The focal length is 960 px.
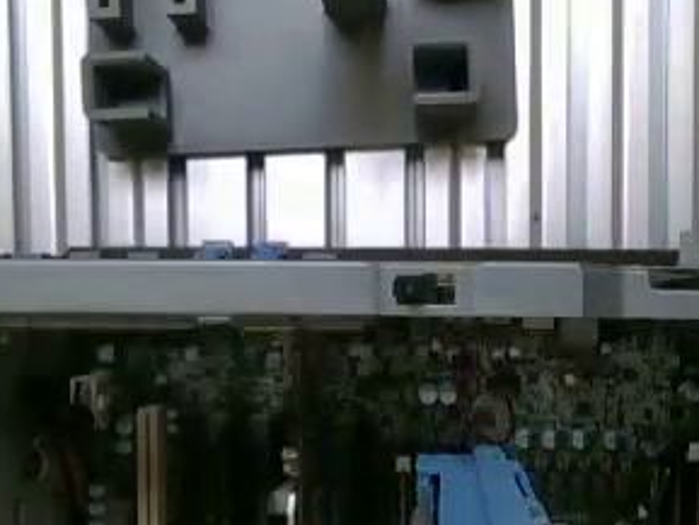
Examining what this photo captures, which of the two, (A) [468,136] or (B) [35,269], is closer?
(B) [35,269]

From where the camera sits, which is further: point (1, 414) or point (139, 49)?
point (139, 49)

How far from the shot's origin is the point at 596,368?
0.45 m

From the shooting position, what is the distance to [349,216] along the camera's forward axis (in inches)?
18.70

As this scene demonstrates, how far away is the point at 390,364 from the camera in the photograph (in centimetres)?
45.6

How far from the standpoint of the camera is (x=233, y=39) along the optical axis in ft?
1.57

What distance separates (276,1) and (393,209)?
0.371 feet

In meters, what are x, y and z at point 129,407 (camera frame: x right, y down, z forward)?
(-0.106, 0.070, 0.463)

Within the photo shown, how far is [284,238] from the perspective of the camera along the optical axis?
0.48 m

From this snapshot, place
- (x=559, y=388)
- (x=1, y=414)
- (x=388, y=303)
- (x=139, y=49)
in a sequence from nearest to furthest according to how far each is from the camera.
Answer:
(x=388, y=303) < (x=1, y=414) < (x=559, y=388) < (x=139, y=49)

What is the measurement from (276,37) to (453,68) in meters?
0.09

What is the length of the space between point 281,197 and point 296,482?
0.482 ft

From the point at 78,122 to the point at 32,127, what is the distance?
0.02m

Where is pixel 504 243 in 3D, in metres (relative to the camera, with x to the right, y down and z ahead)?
(0.075, -0.009, 0.469)

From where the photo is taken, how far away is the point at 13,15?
49.4cm

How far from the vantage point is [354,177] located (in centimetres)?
47.6

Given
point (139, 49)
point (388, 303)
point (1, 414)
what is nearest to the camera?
point (388, 303)

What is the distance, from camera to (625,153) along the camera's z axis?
18.41 inches

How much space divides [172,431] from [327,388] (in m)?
0.08

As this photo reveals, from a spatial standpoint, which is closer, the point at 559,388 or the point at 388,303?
the point at 388,303

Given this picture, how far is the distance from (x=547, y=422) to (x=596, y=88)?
163mm

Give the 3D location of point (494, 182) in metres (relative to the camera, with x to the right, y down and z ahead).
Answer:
(0.071, -0.038, 0.471)

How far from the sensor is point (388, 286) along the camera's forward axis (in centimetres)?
30.5
